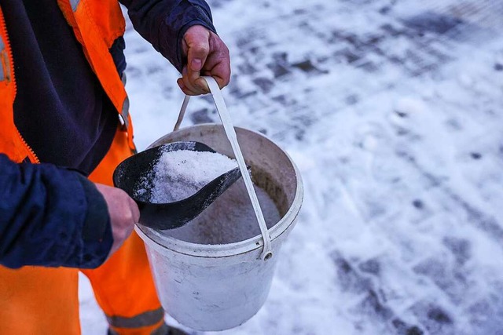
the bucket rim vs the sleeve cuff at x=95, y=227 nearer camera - The sleeve cuff
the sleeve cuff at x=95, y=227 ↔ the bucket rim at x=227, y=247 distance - 22 cm
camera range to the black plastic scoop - 96 cm
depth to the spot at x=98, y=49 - 105 cm
